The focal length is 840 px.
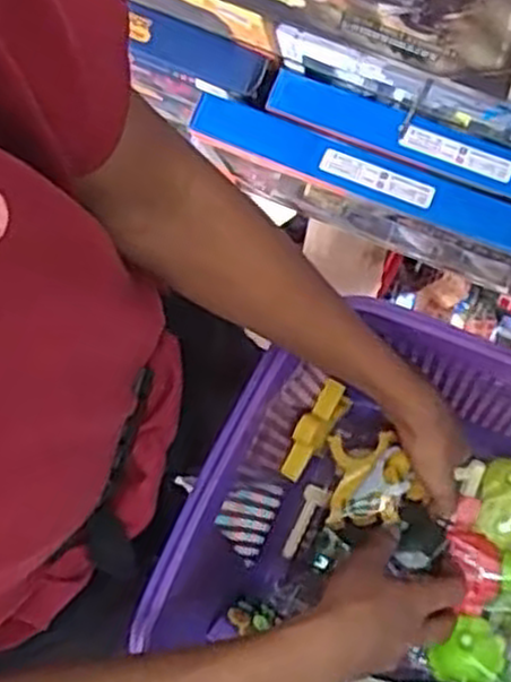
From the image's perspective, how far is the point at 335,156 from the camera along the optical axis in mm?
741

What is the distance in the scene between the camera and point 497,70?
0.519m

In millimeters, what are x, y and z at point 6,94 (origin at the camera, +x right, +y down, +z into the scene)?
(-83, -85, 291)

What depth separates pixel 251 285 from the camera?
457 mm

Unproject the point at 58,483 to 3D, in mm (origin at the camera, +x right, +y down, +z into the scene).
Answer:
(-77, 55, 363)

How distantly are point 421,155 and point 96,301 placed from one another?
0.457m

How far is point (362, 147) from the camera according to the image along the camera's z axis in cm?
74.0

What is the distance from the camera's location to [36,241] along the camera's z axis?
0.998 ft

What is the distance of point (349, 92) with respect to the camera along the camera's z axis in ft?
2.530

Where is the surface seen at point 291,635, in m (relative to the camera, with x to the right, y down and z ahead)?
(0.023, 0.160, 0.494)

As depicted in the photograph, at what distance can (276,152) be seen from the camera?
0.752 metres

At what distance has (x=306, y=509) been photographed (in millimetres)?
734

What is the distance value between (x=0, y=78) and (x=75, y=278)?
8.3 cm

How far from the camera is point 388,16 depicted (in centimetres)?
52.3
